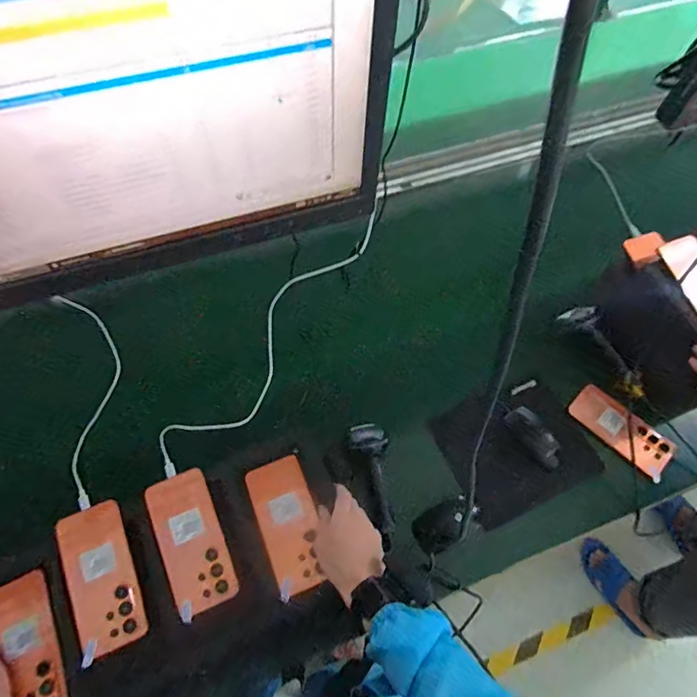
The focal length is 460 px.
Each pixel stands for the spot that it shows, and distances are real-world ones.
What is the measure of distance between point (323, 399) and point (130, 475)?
282mm

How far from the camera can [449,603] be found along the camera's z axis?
1.075 m

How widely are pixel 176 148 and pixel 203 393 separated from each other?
1.142 ft

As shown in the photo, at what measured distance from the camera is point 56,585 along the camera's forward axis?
573mm

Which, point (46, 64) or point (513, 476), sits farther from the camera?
point (513, 476)

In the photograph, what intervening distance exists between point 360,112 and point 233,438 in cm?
45.2

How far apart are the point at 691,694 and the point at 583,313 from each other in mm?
1323

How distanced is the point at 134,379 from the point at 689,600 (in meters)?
1.333

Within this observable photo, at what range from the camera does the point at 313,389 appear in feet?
2.283

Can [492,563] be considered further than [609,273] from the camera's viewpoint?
No

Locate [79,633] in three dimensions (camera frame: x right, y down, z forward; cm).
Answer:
(-32.0, 33.8, 54.8)

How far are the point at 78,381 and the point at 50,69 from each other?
70.0 cm

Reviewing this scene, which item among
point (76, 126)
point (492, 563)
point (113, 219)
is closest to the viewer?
point (76, 126)

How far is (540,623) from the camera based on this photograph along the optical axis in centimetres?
123.8

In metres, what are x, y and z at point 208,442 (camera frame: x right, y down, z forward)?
(-0.190, 0.128, 0.629)

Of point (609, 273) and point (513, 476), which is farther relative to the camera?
point (609, 273)

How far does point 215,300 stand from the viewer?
1.992 feet

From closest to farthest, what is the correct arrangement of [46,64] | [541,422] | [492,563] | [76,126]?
1. [46,64]
2. [76,126]
3. [492,563]
4. [541,422]

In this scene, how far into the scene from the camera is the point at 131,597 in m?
0.569

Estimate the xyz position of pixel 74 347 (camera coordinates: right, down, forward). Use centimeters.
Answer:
(-49.2, -0.2, 82.9)

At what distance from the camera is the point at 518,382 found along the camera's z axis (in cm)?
82.2

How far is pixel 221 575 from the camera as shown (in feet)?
1.908

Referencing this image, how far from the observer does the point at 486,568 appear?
0.689 meters
